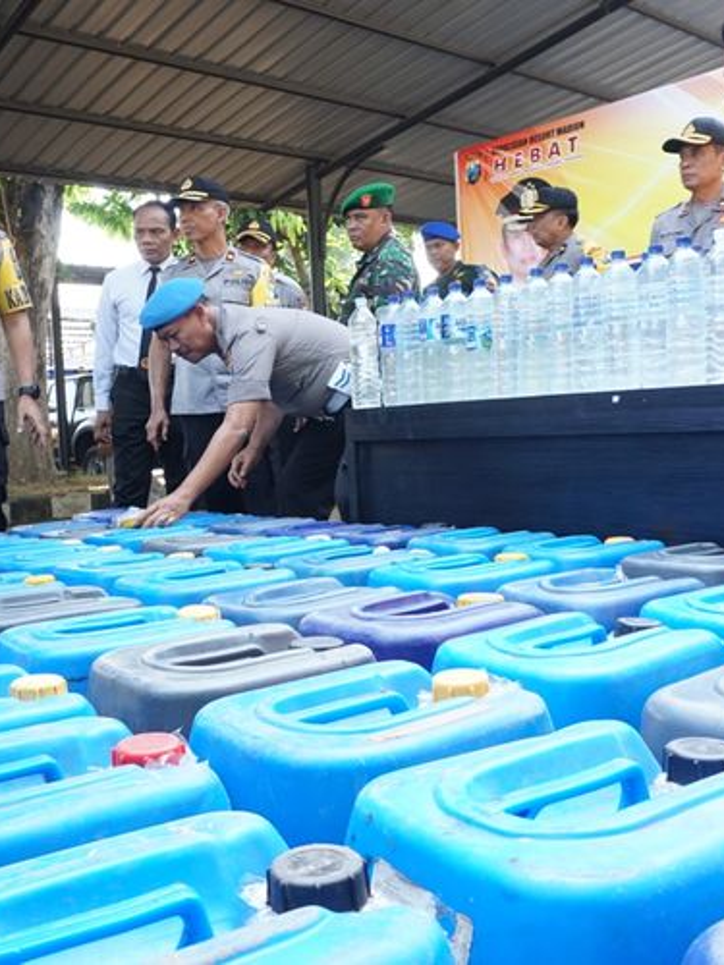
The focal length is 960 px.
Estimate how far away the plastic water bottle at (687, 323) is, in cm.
201.6
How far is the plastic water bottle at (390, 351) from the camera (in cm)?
283.2
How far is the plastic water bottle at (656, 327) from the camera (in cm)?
207.8
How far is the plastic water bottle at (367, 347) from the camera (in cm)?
308.7
